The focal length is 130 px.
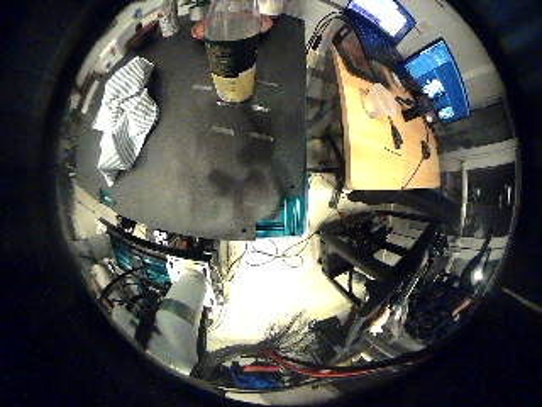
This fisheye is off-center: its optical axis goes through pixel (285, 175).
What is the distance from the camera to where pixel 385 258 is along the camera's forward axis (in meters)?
1.414

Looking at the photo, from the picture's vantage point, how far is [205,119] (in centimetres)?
22.5

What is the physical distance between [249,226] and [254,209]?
36mm

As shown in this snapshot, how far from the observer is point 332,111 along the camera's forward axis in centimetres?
56.2

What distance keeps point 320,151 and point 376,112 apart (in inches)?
35.32

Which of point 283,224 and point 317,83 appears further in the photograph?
point 317,83

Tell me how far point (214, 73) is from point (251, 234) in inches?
11.91

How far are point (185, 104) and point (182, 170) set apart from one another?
0.492ft

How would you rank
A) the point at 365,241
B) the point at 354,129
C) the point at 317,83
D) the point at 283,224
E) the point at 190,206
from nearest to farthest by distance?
the point at 190,206
the point at 283,224
the point at 354,129
the point at 317,83
the point at 365,241

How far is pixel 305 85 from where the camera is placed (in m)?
0.300

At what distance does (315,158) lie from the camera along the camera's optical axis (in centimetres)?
121.6

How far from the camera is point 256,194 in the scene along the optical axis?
0.244m

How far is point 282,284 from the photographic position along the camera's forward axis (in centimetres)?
101.8

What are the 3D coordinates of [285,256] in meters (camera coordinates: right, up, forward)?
(-0.025, -0.795, 1.053)

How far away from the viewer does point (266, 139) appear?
0.258 m

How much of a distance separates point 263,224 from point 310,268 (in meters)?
1.276

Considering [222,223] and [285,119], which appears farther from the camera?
[285,119]

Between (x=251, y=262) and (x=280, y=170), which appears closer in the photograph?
(x=280, y=170)

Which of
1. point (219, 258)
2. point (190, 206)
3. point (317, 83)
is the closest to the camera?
point (190, 206)

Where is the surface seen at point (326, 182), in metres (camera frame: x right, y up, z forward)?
(0.376, -0.102, 1.227)

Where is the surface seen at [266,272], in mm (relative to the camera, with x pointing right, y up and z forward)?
(-201, -946, 994)

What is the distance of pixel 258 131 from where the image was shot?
25.4 cm

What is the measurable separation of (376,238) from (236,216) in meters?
1.470
